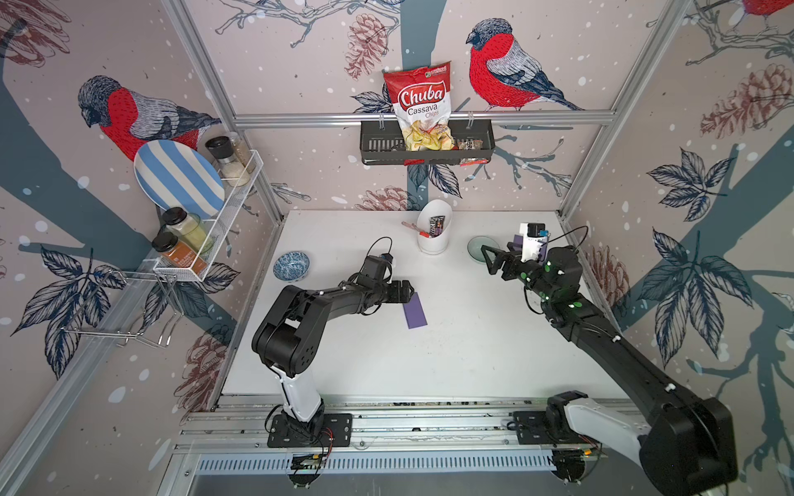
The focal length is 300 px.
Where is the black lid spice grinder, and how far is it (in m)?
(220, 148), 0.796 m
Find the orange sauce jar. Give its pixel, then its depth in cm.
(180, 254), 62.5 cm
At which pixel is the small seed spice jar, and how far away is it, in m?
(240, 148), 0.861 m
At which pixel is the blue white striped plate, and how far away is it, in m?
(187, 182), 0.744 m
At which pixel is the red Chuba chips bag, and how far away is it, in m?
(421, 97), 0.815 m
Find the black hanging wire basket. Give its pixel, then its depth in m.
(381, 141), 0.961 m
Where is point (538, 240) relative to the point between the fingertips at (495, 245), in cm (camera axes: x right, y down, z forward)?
6.3, -1.4, -11.4
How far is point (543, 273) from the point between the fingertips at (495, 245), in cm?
17.8
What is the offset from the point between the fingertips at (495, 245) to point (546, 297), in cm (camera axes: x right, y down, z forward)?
6.7, 11.0, -14.6
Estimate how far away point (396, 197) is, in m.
1.242
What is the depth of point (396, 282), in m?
0.877
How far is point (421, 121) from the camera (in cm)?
85.3
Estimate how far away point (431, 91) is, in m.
0.815
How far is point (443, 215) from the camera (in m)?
1.065
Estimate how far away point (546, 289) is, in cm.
64.4
